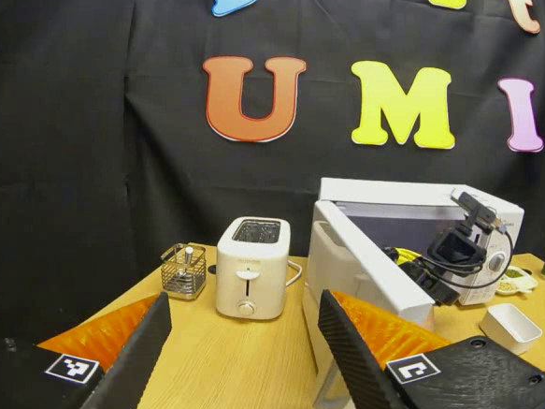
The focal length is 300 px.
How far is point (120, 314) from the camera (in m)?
0.108
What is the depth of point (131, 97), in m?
0.828
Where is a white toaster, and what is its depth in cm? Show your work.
Location: (253, 242)
Opposite edges: (216, 265), (286, 270)
Apparent size = √((286 − 216)² + (270 − 265)²) = 70 px
Physical size ≈ 11.0 cm
Distance = focal length × physical size / apparent size = 300 × 11.0 / 70 = 47.1 cm
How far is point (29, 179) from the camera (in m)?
0.583
